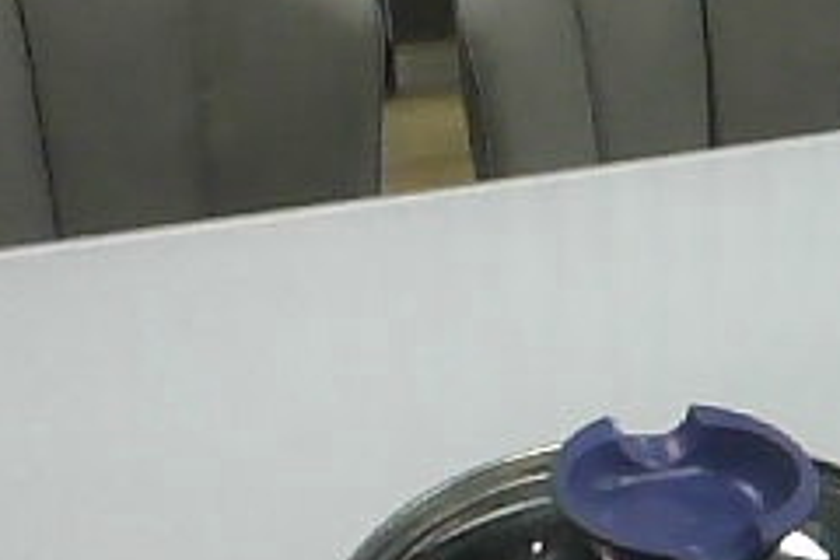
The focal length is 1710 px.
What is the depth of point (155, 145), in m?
1.332
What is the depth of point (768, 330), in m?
0.774
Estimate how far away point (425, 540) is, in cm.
44.8
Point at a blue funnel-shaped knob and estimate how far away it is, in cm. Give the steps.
Position in the image: (694, 498)
Edges: (554, 491), (817, 491)
Apparent span = 817 - 554 = 263 px
True span ≈ 5.9 cm
Distance from the camera = focal length · true span / apparent span = 1710 · 5.9 / 263 = 38.4 cm
